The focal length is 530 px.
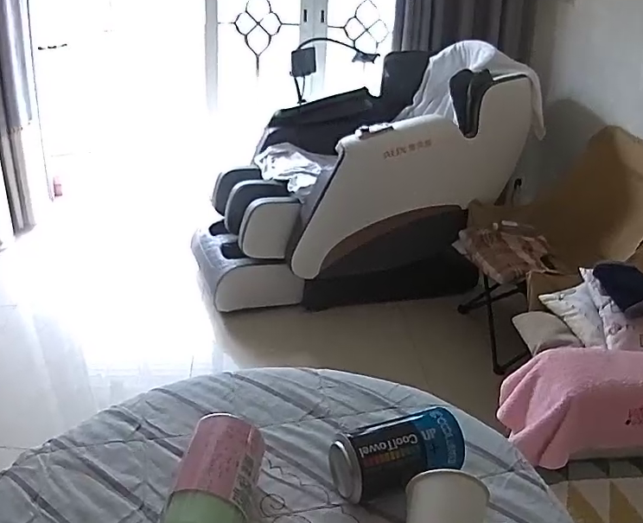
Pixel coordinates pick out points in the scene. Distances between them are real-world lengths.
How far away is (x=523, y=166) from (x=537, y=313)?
1420 millimetres

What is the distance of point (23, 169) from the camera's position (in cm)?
240.2

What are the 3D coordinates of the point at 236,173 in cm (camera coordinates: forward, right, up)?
(208.0, -32.6, 35.5)

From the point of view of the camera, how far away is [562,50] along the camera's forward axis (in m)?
2.17

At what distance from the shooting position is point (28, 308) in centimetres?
184.1

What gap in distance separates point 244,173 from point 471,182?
870mm

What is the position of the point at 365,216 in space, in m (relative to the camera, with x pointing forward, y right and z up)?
(1.800, 0.148, 0.154)

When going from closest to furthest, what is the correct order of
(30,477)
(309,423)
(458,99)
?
1. (30,477)
2. (309,423)
3. (458,99)

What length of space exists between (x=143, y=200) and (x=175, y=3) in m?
1.14

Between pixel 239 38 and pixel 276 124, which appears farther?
pixel 239 38

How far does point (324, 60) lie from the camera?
7.267ft

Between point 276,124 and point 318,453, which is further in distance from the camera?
point 276,124

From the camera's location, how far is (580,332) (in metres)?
1.30

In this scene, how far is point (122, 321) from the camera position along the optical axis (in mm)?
1807

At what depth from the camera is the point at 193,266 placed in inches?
87.10

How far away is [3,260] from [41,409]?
1.14 metres

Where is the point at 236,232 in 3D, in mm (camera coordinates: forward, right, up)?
(1927, -306, 110)

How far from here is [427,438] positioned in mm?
427

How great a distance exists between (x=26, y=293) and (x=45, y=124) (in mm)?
1293

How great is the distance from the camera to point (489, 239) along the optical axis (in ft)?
5.98

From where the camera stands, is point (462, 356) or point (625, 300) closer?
point (625, 300)

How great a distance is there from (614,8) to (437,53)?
895mm

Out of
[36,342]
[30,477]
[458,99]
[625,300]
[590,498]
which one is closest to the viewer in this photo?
[30,477]
